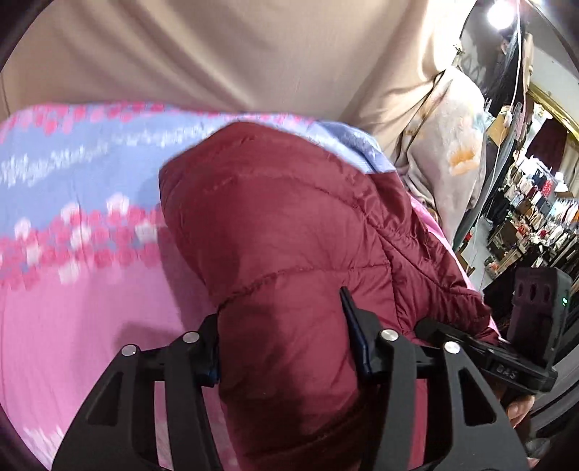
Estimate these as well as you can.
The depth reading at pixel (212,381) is sixty-three millimetres.
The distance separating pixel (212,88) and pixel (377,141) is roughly five hundred thirteen millimetres.
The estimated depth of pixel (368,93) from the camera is five hundred forty-nine millimetres.
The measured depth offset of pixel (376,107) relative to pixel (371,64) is eighty-six millimetres.
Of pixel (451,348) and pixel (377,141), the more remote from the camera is pixel (377,141).
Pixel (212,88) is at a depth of four hundred one millimetres.
